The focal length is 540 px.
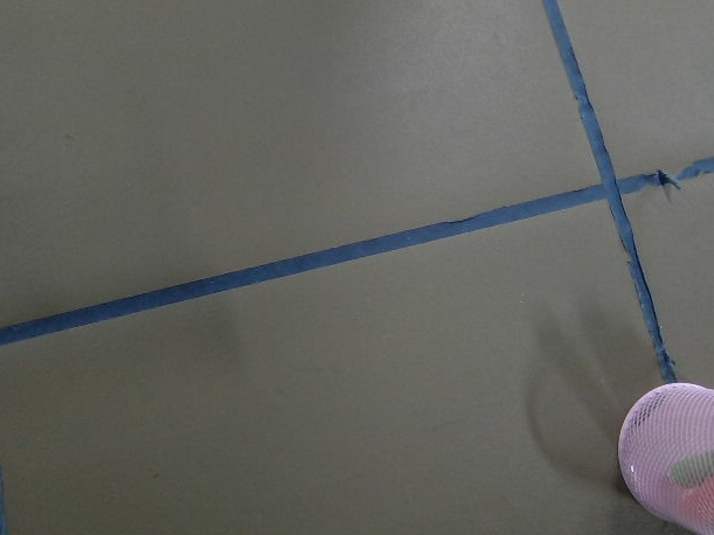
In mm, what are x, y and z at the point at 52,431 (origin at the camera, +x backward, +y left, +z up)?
(-310, 175, -94)

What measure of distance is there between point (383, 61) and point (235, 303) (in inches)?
7.12

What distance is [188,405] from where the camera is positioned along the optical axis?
1.040 ft

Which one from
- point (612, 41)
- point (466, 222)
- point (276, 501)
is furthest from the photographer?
point (612, 41)

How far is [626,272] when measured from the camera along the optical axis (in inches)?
13.55

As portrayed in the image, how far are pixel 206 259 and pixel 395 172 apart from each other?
0.423ft

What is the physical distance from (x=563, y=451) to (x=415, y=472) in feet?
0.298

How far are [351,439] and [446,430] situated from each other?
0.057m

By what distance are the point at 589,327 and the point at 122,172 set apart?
303 millimetres

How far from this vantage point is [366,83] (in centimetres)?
34.9

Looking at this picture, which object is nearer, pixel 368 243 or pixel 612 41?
pixel 368 243

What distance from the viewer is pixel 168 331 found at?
0.322m

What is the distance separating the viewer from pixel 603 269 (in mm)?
343

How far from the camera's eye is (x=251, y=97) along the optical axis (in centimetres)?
34.3

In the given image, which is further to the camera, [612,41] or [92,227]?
[612,41]

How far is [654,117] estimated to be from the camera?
0.359 meters

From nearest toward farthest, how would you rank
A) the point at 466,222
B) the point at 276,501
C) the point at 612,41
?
the point at 276,501 < the point at 466,222 < the point at 612,41

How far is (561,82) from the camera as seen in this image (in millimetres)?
357

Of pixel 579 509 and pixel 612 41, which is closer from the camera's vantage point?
pixel 579 509

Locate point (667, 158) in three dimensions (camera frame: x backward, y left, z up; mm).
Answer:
(-355, -203, 71)

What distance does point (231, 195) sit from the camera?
13.16 inches

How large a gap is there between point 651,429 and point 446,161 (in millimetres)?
196

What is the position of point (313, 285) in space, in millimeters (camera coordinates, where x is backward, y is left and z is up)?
(-331, 26, -11)
